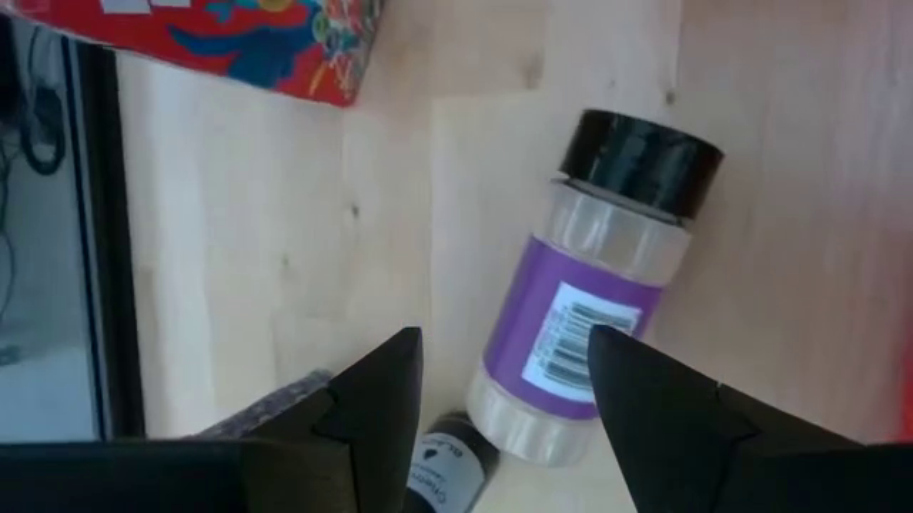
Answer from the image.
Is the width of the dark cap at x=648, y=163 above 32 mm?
no
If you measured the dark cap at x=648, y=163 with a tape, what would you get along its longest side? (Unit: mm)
39
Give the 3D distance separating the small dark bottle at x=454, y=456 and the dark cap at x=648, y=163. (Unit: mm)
123
